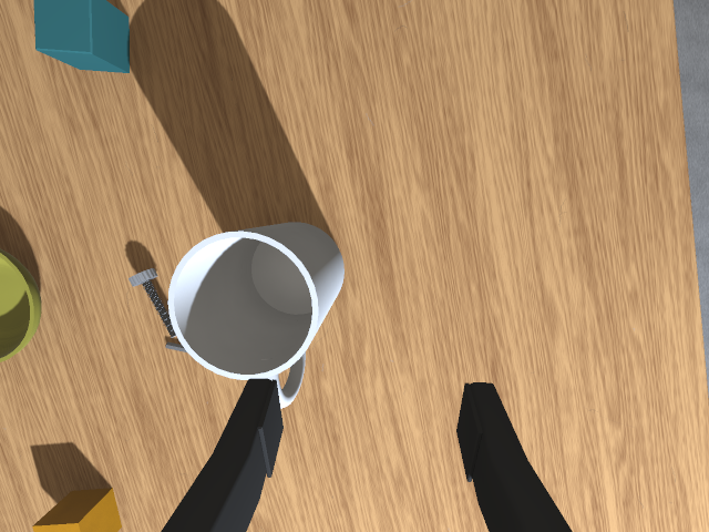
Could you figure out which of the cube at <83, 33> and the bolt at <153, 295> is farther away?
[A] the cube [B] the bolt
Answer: [B]
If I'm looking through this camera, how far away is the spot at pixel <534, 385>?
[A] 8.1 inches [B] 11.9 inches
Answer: [B]
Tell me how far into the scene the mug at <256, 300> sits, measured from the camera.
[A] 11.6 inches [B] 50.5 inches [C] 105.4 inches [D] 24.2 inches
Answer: [A]
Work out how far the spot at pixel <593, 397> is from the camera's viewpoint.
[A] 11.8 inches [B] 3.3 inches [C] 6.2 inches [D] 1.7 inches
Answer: [A]
